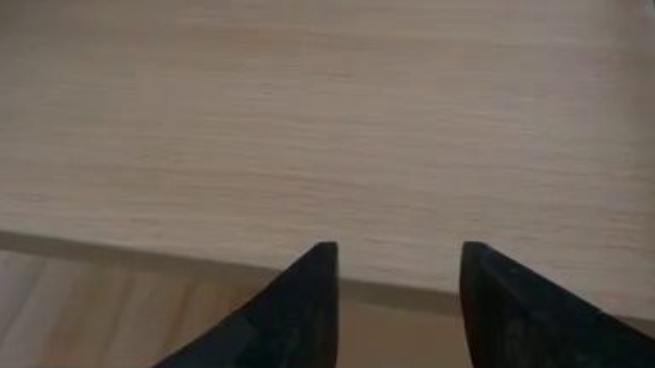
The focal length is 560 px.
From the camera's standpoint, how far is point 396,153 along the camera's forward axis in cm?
15.0

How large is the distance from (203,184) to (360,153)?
44mm

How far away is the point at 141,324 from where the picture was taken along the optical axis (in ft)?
0.95

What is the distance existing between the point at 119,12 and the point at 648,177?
0.18 m

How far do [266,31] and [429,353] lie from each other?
16.5 cm

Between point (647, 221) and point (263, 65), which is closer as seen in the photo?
point (647, 221)

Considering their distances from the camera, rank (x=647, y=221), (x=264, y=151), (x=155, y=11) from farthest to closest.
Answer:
(x=155, y=11)
(x=264, y=151)
(x=647, y=221)

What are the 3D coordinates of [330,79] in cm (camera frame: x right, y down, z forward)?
(0.1, -3.2, 17.2)

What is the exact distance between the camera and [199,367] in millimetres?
61

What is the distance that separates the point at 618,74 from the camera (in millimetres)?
159

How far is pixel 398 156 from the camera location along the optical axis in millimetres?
150

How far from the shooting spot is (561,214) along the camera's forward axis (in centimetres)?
13.2

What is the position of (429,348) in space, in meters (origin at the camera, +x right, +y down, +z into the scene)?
(0.049, 0.078, 0.262)

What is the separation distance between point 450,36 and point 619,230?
0.08 metres

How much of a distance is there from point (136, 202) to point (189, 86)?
0.148 ft

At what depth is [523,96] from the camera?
0.16 meters

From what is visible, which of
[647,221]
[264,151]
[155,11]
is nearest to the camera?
[647,221]

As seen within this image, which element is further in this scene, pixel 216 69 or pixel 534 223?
pixel 216 69

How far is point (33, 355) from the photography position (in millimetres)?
285

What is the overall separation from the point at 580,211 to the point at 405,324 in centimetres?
15.4

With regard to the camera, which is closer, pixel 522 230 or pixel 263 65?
pixel 522 230

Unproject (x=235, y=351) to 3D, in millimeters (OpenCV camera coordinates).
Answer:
(-10, 19, 65)

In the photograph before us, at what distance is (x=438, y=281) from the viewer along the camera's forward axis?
12.6cm
